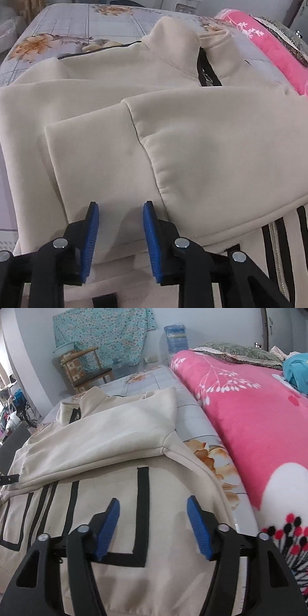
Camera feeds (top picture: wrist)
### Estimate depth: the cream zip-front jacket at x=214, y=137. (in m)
That's 0.181 m.

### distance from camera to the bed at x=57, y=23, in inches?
10.9 in from the camera.

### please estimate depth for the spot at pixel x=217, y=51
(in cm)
Roughly 25.9 cm.

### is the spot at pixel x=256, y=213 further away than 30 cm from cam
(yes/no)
No

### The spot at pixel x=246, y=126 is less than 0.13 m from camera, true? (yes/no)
No

